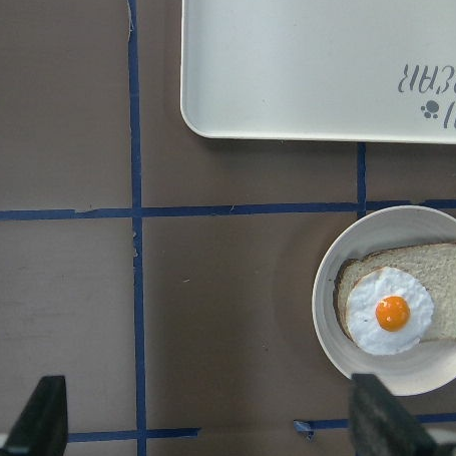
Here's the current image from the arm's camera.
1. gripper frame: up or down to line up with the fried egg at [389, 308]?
down
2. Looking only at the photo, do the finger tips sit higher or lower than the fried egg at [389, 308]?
lower
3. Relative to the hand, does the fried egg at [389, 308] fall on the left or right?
right
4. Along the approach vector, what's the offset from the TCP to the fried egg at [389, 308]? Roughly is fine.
31 centimetres
